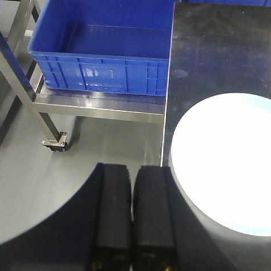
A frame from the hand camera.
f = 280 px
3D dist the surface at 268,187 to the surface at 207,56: 22cm
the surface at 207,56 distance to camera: 45cm
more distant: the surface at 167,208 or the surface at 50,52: The surface at 50,52
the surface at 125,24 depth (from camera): 103cm
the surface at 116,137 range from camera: 129cm
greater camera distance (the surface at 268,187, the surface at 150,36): The surface at 150,36
